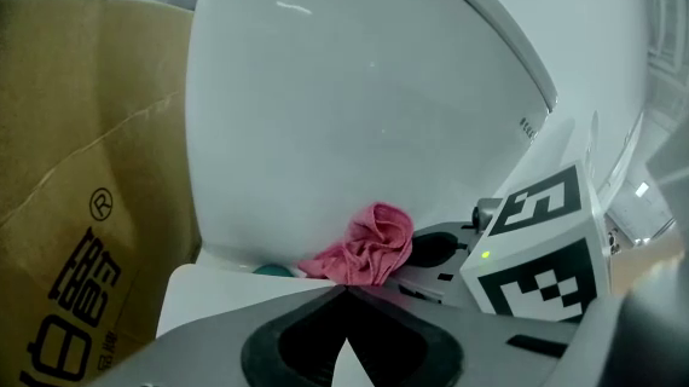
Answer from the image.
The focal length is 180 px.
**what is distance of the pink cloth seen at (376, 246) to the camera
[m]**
about 0.163m

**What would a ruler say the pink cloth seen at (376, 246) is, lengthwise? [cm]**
about 9.4cm

